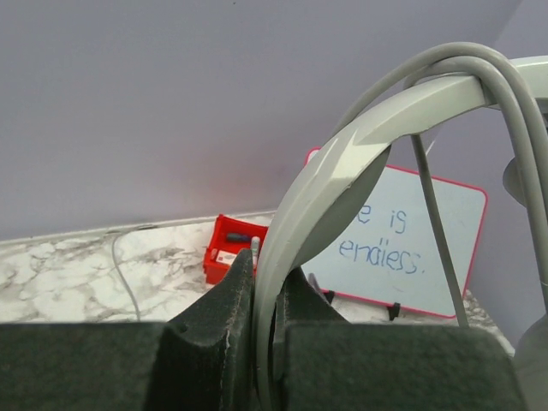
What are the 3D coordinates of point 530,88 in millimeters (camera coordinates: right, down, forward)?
(68, -31, 95)

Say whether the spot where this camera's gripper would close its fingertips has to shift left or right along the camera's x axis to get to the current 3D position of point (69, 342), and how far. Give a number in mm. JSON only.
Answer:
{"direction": "left", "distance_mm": 17}

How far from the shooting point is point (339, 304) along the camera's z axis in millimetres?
813

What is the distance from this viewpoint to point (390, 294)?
0.805 meters

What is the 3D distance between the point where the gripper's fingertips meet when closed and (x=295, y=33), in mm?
592

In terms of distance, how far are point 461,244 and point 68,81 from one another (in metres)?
0.822

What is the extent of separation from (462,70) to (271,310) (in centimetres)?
7.9

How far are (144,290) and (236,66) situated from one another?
0.462m

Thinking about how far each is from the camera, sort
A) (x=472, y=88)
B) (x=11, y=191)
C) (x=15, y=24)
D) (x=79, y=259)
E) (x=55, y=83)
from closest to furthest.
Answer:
(x=472, y=88) → (x=15, y=24) → (x=55, y=83) → (x=11, y=191) → (x=79, y=259)

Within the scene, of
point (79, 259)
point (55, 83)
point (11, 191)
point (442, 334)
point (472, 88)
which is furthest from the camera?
point (79, 259)

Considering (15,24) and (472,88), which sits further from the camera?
(15,24)

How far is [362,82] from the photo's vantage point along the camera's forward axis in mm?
778

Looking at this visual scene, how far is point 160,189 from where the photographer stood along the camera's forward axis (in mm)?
805

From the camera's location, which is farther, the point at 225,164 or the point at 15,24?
the point at 225,164

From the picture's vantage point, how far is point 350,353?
0.032 meters

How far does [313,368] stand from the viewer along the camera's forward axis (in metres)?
0.031

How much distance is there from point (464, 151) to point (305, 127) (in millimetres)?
449

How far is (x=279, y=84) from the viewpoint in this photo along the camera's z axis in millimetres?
712

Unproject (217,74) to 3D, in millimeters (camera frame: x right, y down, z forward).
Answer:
(-99, -228, 654)

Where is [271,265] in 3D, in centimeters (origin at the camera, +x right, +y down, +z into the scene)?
(-0.1, 1.6, 9.9)

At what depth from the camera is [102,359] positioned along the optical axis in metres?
0.032

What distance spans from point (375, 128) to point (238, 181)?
0.779 metres

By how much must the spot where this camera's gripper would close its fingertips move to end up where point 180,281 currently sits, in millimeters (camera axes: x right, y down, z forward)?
(-191, 136, 622)

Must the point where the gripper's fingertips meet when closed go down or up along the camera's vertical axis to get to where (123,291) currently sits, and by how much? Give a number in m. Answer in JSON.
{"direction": "down", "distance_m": 0.147}

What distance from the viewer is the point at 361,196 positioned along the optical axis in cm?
11.0

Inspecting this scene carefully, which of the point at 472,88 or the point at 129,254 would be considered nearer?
the point at 472,88

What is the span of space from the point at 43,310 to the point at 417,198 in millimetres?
768
